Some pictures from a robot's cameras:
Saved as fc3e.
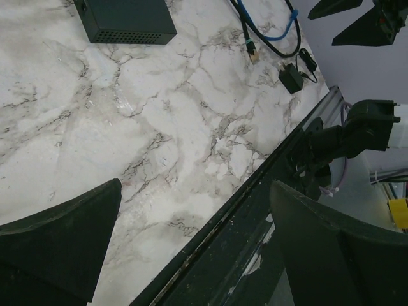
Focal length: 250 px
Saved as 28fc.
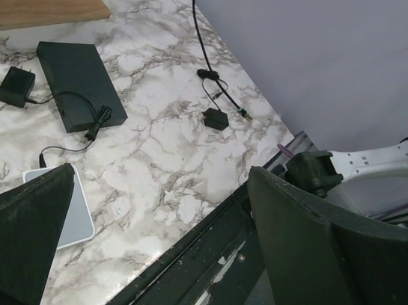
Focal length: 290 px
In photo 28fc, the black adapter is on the left.
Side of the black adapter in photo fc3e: right.
